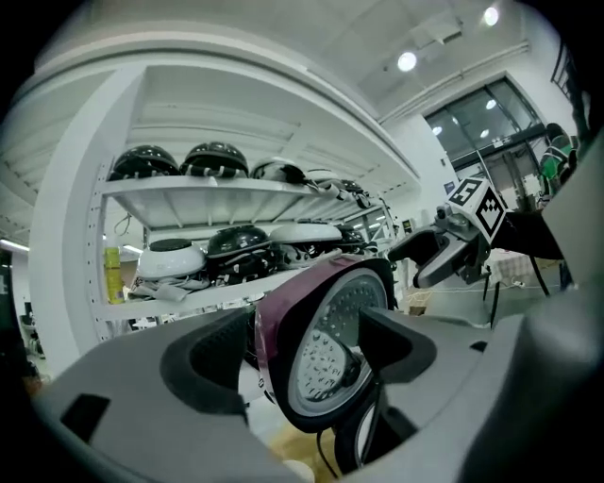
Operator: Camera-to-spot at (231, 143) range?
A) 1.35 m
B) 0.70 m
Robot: A)
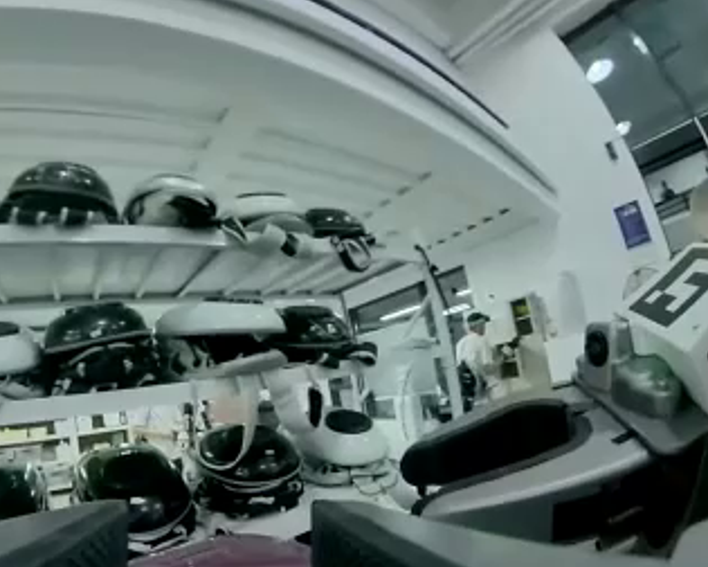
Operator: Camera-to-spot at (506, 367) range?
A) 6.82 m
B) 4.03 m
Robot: B)
